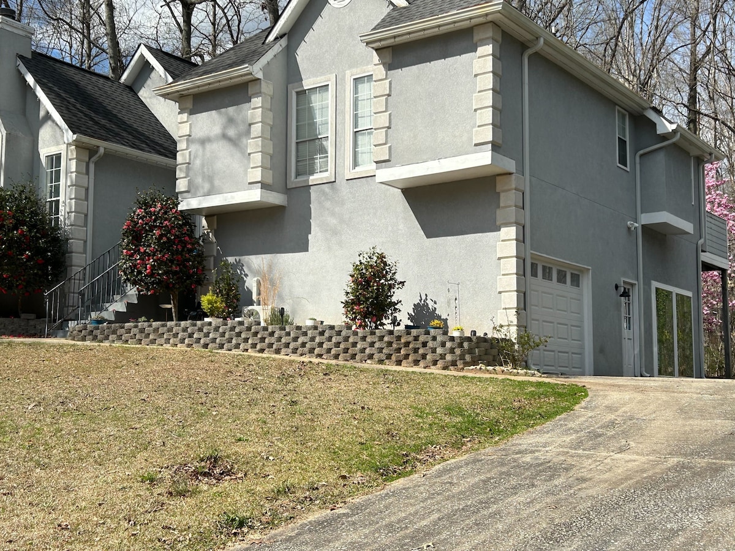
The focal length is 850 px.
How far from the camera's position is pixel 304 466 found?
731cm

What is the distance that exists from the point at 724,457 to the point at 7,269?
15374mm

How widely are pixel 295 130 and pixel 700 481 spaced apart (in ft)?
40.8

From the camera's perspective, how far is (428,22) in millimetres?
14391

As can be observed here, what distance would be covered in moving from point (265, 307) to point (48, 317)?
5177 millimetres

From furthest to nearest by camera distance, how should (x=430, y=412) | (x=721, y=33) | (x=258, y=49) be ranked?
(x=721, y=33) → (x=258, y=49) → (x=430, y=412)

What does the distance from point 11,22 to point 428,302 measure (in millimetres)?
12832

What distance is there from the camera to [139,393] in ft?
32.9

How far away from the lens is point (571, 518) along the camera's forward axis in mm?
5754

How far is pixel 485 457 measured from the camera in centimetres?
765

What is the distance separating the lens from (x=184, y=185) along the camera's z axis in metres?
17.9

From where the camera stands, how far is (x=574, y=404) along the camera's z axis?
33.2ft

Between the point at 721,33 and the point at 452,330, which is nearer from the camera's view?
the point at 452,330

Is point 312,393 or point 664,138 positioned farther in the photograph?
point 664,138

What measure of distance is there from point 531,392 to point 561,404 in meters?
0.80

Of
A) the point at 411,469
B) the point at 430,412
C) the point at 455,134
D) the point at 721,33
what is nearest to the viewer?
the point at 411,469

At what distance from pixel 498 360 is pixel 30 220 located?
10922 millimetres

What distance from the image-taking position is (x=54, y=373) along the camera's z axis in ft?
37.6

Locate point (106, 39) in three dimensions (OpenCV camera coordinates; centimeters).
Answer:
(-933, -845, 3047)

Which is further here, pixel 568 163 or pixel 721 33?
pixel 721 33

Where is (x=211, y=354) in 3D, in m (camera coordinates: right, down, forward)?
(-2.50, 1.27, 13.62)

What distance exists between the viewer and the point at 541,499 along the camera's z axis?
20.5 feet

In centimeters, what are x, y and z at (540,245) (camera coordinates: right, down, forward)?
(308, -54, 1514)
